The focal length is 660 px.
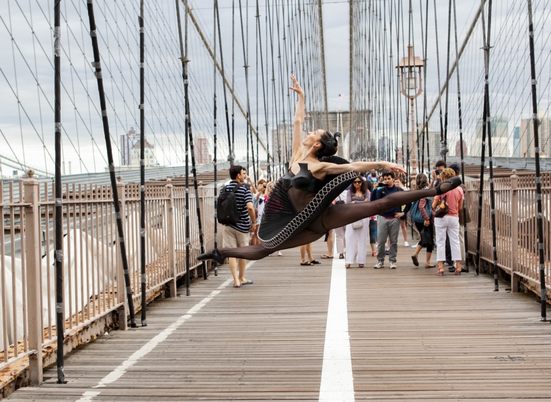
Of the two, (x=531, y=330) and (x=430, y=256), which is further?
(x=430, y=256)

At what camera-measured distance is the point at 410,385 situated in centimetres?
374

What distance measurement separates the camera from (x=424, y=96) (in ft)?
44.8

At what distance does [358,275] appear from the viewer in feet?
27.3

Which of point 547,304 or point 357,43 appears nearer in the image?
point 547,304

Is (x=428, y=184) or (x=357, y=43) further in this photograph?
(x=357, y=43)

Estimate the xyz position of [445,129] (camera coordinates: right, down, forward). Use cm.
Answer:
(265, -111, 1020)

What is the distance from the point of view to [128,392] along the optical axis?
3.81 m

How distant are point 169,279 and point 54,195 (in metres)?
2.72

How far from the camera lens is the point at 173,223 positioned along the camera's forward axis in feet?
24.7

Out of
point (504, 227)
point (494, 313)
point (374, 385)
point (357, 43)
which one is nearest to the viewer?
point (374, 385)

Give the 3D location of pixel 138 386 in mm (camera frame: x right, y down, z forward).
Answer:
(-807, 1094, 3919)

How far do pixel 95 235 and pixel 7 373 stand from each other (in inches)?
62.8

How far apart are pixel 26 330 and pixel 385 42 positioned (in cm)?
3111

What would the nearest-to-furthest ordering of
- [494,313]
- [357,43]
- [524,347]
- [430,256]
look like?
[524,347], [494,313], [430,256], [357,43]

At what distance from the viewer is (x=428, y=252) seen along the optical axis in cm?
883

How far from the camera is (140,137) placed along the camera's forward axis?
5808mm

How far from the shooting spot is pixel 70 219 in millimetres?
4727

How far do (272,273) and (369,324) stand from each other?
3487mm

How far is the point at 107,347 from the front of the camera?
4.92m

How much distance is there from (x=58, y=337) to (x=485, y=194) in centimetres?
591

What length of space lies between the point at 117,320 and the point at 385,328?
2.24 meters

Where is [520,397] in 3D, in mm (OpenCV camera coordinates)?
(1314, 1054, 3475)
